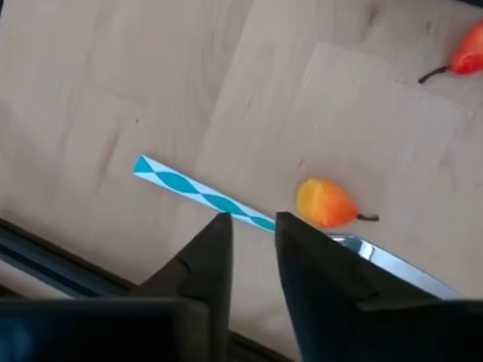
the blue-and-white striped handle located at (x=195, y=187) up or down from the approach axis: down
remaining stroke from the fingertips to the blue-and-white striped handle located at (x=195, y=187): 12.1 cm
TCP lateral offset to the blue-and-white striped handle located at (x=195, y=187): left by 2.6 cm
